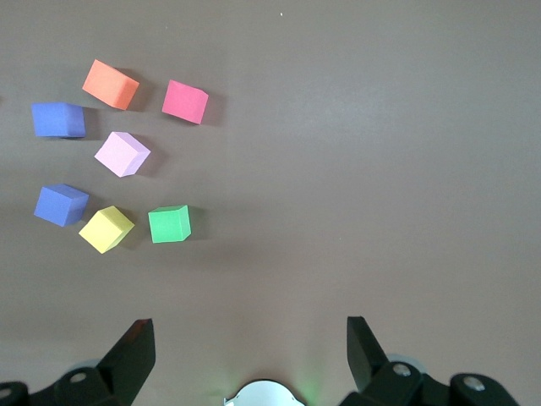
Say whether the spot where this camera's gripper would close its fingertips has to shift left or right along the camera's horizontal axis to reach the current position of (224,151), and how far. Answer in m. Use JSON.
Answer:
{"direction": "left", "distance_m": 0.085}

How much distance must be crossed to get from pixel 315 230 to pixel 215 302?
269 mm

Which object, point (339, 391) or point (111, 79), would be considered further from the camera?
point (339, 391)

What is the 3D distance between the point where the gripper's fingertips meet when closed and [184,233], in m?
0.51

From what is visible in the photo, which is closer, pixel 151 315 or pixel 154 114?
pixel 154 114

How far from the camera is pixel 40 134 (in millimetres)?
600

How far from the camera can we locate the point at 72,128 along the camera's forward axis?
0.61 metres

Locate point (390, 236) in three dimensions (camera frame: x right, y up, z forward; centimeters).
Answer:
(24.4, -6.6, 67.8)

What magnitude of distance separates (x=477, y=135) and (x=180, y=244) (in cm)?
63.9

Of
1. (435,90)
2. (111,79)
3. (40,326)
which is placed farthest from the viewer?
(40,326)

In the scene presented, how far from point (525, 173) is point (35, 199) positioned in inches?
39.70

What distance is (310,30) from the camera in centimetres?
61.4

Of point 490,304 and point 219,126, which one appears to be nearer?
point 219,126

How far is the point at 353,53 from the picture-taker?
2.031 feet

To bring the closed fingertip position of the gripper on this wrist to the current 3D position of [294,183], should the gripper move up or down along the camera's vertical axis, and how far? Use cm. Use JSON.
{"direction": "up", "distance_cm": 10.3}

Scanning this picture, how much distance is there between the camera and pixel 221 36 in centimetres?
62.0

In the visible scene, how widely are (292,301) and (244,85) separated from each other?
1.497 feet

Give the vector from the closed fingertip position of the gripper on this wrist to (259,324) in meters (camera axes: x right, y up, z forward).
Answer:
(-0.019, -0.204, 0.554)

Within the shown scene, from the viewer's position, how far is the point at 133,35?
623 mm

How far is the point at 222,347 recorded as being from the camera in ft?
2.39

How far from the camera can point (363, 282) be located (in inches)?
27.43

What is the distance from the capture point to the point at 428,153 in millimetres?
647

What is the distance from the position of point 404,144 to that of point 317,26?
28.1 cm

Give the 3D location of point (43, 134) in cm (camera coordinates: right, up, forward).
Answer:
(-42.4, 13.0, 59.9)

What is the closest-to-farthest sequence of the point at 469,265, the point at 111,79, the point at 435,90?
the point at 111,79
the point at 435,90
the point at 469,265

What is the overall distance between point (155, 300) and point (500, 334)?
762 mm

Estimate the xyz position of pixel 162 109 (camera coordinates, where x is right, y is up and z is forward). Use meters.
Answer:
(-0.198, 0.172, 0.589)
